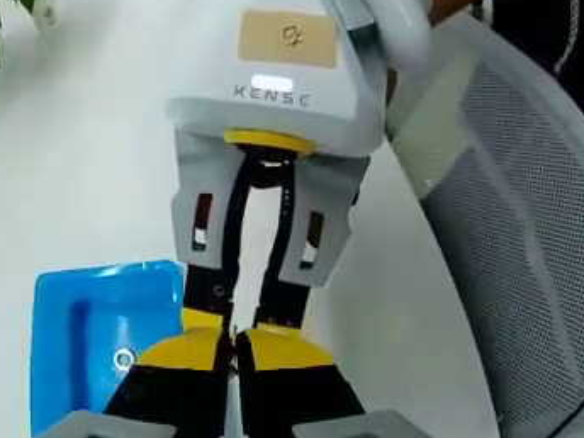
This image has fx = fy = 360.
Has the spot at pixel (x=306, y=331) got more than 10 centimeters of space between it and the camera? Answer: Yes
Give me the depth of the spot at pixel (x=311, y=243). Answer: 15.7 centimeters
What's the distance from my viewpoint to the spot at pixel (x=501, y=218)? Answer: 32.0 centimeters
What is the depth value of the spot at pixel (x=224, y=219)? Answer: 15.5 centimeters
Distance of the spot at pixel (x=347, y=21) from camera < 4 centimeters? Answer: No
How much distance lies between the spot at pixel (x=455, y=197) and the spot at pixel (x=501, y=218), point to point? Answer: 7.1 centimeters
